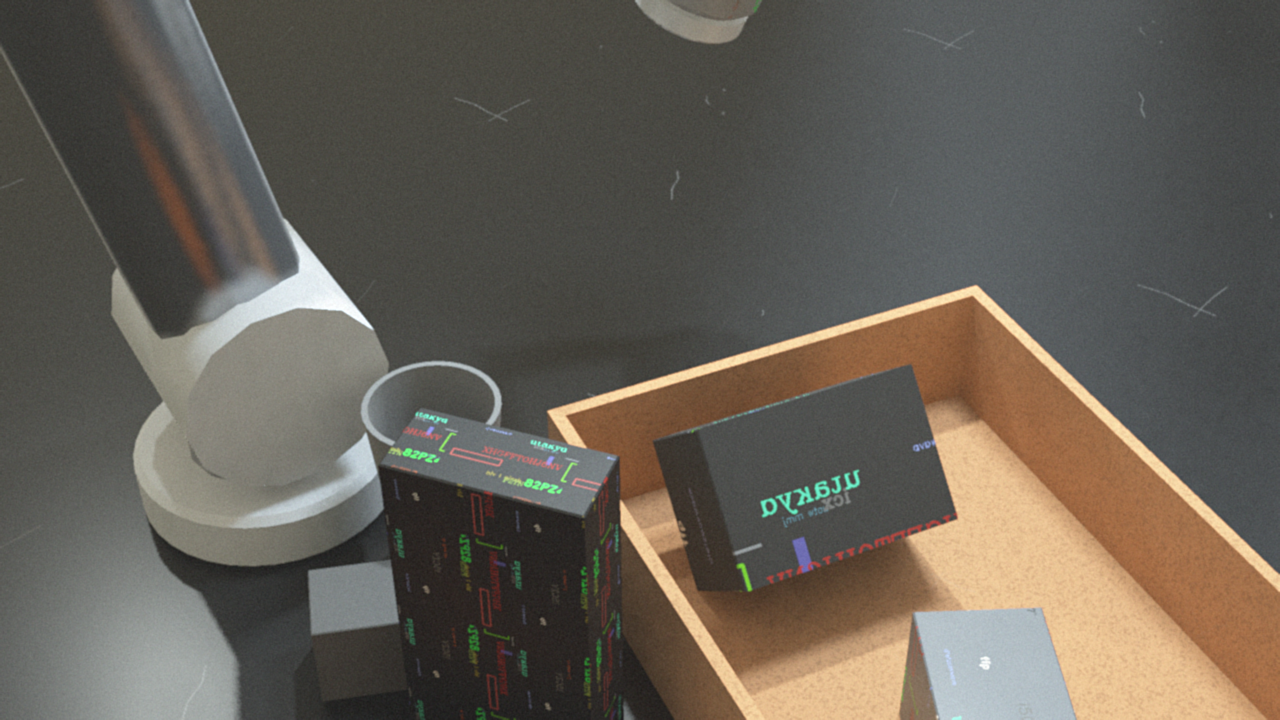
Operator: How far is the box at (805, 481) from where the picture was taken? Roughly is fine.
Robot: 83 centimeters
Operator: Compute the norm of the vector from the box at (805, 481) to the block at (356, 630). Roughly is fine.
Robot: 22 centimeters
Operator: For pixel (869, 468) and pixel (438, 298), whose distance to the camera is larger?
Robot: Pixel (438, 298)
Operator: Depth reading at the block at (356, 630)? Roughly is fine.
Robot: 80 centimeters
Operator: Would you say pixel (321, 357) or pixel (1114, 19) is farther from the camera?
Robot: Pixel (1114, 19)
